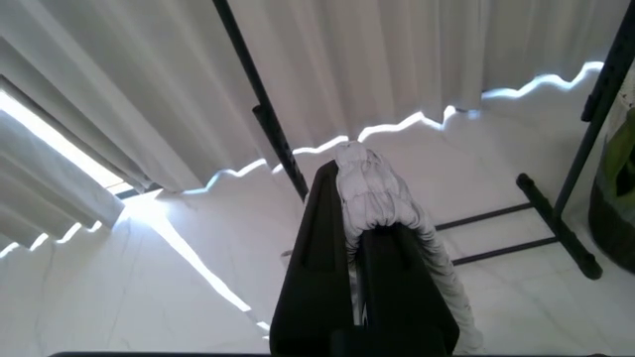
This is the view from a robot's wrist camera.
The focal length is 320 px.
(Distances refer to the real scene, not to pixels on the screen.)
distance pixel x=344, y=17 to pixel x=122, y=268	4.9 feet.
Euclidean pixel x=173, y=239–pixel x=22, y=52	3.0 feet.
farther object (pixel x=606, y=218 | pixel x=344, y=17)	Pixel x=344, y=17.
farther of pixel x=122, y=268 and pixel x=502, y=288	Pixel x=122, y=268.
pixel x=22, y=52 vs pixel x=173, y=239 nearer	Pixel x=22, y=52.
